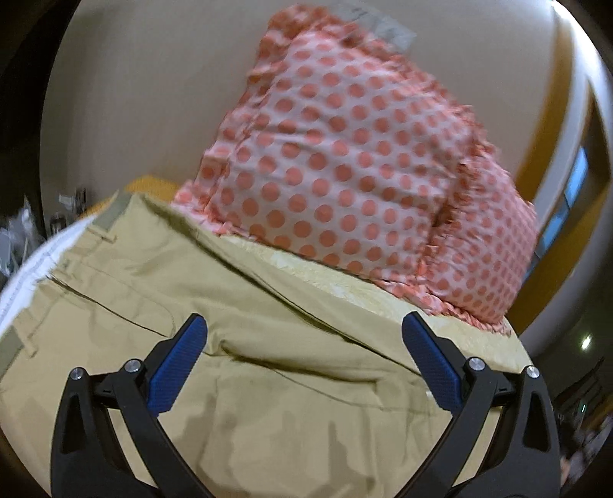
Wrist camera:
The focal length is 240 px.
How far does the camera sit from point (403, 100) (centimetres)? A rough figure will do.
32 cm
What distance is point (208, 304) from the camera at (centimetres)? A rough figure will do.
25 cm
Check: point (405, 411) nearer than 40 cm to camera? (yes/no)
yes
